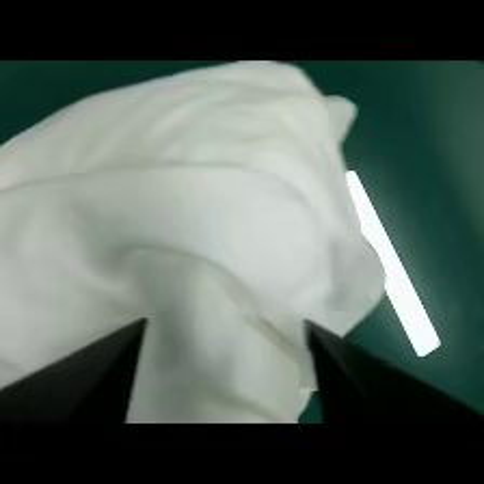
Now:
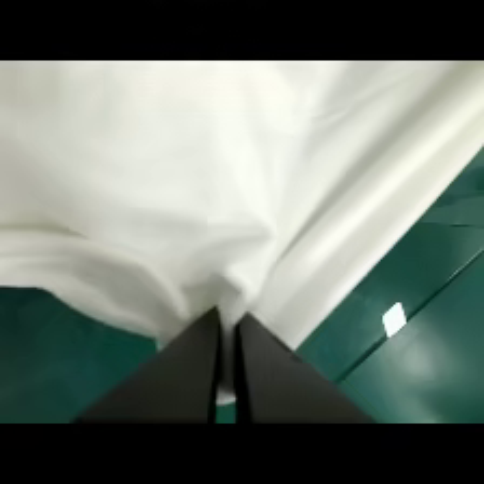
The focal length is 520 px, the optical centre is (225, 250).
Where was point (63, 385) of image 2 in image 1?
out of view
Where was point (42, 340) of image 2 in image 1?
out of view
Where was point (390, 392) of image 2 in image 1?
out of view
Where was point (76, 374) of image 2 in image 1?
out of view
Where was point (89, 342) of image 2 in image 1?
out of view
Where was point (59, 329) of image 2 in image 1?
out of view
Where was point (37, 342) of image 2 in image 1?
out of view
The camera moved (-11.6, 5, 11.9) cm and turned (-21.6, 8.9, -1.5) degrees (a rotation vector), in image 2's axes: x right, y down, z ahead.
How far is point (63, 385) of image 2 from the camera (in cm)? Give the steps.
Match in image 1: out of view, so can't triangulate
Depth by eye ≈ 27.1 cm
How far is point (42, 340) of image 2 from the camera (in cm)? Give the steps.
Match in image 1: out of view, so can't triangulate
Depth by eye ≈ 26.3 cm
